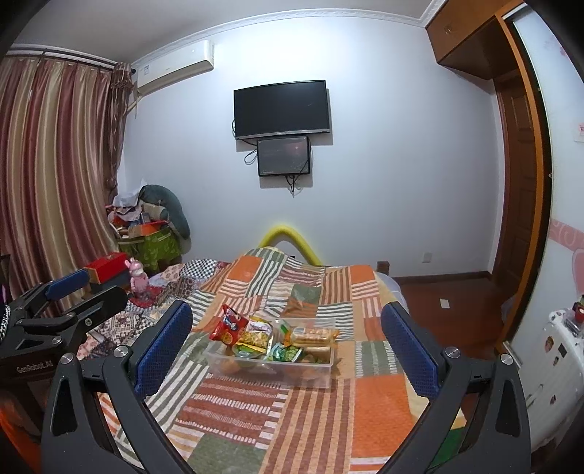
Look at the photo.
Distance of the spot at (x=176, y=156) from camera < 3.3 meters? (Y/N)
Y
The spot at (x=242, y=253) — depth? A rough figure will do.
around 2.0 meters
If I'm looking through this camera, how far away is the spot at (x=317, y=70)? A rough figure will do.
around 1.4 meters
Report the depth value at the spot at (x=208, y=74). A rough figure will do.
around 1.5 meters
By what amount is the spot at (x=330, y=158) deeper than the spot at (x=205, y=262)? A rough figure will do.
around 0.3 meters
